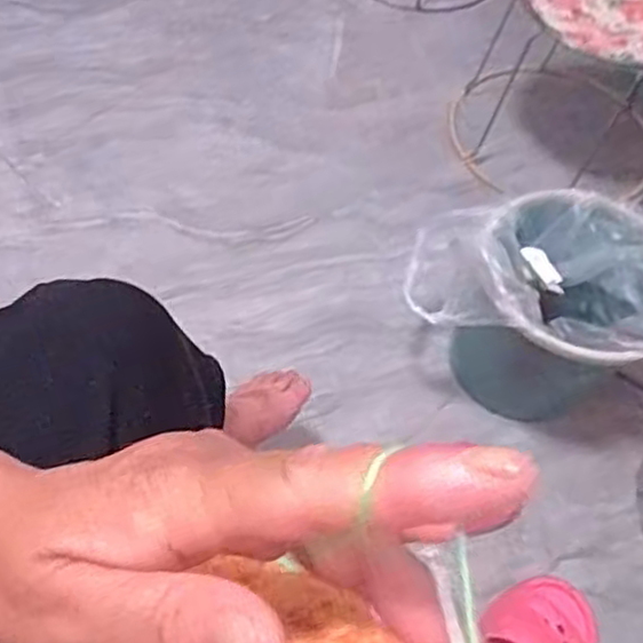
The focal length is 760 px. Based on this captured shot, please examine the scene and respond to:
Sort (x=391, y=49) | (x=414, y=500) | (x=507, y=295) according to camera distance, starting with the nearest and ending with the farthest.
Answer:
(x=414, y=500), (x=507, y=295), (x=391, y=49)

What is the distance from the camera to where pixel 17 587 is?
173 millimetres

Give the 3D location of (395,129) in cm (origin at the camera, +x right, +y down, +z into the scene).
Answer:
(13.2, -37.9, 153.1)

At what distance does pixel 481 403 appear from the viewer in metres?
1.21

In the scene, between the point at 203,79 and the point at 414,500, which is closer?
the point at 414,500

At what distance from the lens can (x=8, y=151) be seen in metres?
1.32

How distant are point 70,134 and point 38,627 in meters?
1.32

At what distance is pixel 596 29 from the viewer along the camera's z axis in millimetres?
1304

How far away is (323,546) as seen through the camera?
194 mm

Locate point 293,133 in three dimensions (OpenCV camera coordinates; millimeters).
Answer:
(-62, -366, 1466)

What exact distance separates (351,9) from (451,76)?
0.31 metres

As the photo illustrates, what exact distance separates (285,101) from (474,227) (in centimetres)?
62.0

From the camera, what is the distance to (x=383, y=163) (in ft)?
4.79

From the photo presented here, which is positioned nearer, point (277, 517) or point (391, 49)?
point (277, 517)

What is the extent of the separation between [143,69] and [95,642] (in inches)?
59.37

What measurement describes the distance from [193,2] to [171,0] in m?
0.05

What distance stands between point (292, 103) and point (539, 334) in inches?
30.35

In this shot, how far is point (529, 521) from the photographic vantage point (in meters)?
1.11

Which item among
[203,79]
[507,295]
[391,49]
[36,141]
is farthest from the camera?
[391,49]

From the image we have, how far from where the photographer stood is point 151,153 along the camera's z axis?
1341 millimetres

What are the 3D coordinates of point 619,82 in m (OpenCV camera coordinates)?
(0.561, -0.472, 1.613)

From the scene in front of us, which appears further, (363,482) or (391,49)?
(391,49)

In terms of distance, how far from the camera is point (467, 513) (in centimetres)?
15.3
